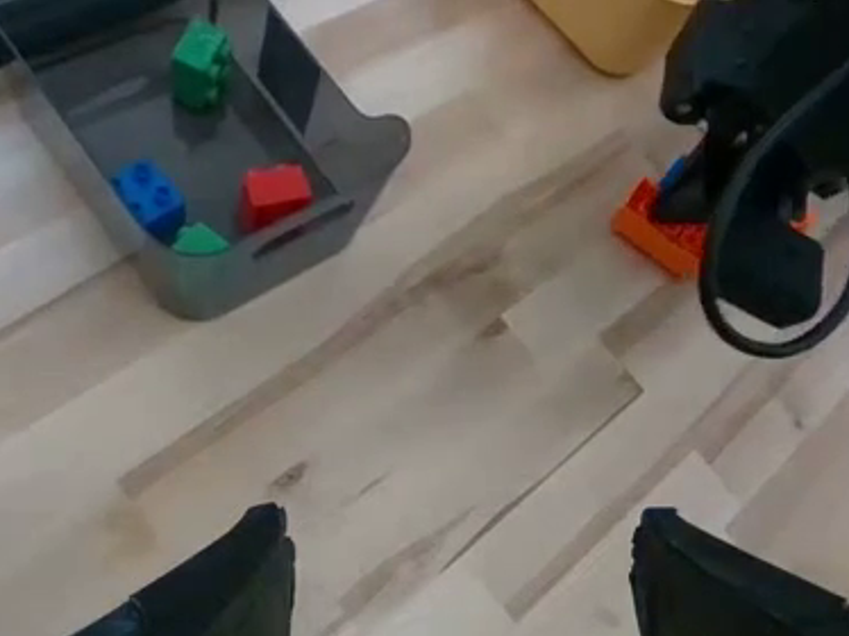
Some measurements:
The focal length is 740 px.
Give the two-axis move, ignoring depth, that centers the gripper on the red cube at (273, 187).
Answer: 3.0 in to the left, then 1.4 in up
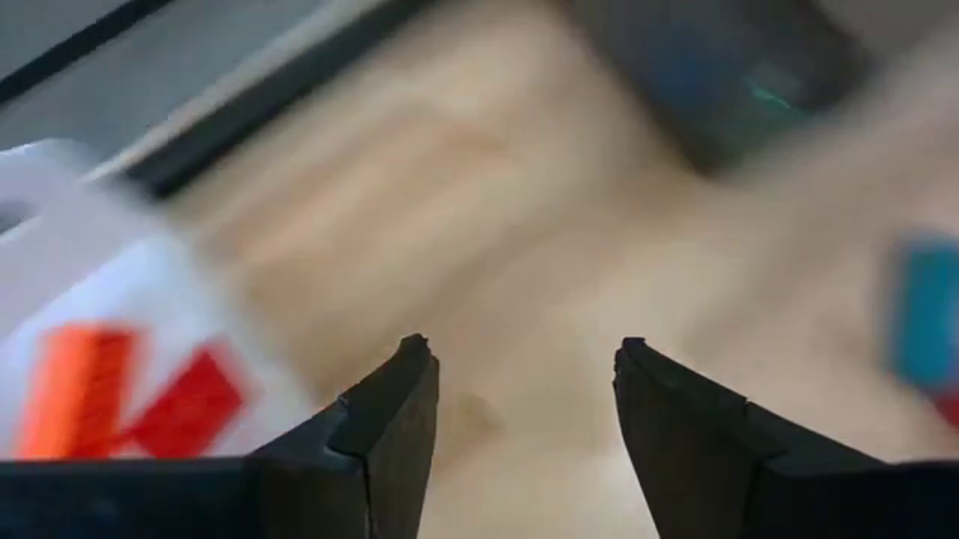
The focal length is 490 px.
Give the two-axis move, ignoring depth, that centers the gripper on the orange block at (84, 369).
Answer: 7.6 in to the left, then 2.4 in down
